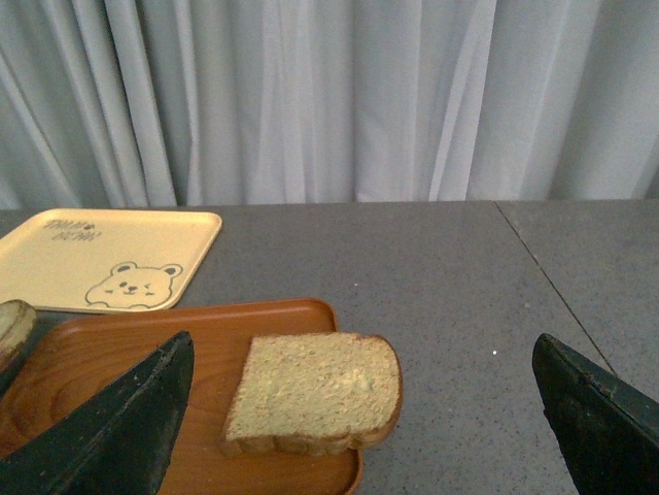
The plate seen at (x=83, y=353) lies to the gripper's left.
The plate seen at (x=83, y=353) lies ahead of the gripper tips, along the gripper axis, by 0.229 meters.
The up/down offset of the plate seen at (x=83, y=353) from the tool axis, in the gripper's own frame, is 0.226 meters down.
